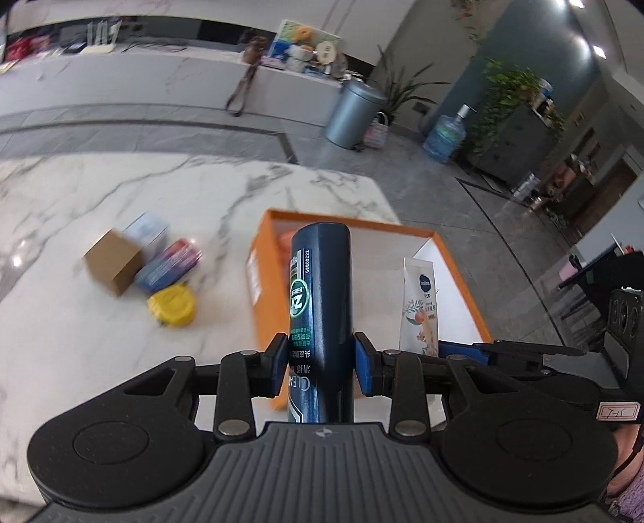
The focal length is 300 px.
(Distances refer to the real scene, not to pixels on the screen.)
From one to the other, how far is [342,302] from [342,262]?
0.059 feet

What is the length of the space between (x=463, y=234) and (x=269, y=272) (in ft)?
5.558

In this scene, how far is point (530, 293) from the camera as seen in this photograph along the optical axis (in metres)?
1.714

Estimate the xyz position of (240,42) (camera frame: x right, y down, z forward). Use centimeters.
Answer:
(-48.0, -131.2, 131.0)

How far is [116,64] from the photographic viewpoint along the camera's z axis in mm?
933

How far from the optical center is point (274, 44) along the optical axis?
1357mm

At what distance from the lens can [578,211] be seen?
129.32 inches

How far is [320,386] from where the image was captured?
0.396 ft

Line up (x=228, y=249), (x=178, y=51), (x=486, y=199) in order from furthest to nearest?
(x=486, y=199) > (x=178, y=51) > (x=228, y=249)

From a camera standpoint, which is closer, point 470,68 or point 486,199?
point 470,68

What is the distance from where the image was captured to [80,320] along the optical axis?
0.258 m

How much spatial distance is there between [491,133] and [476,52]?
0.792 metres

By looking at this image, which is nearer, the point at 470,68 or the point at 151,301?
the point at 151,301

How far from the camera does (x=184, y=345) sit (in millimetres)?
306

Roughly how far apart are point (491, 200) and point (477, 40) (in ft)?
4.854

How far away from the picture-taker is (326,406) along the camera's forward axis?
119 mm

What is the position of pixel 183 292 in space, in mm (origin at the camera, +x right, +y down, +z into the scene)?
(-164, 27, 325)

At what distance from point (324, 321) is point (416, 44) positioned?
2.243 meters

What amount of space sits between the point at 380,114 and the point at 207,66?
1.132m

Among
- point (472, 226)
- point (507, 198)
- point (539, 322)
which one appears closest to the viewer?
point (539, 322)

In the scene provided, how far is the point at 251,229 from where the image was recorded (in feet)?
1.496

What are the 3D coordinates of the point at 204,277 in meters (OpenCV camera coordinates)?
(-0.156, 0.010, 0.371)

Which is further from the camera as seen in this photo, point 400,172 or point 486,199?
point 486,199
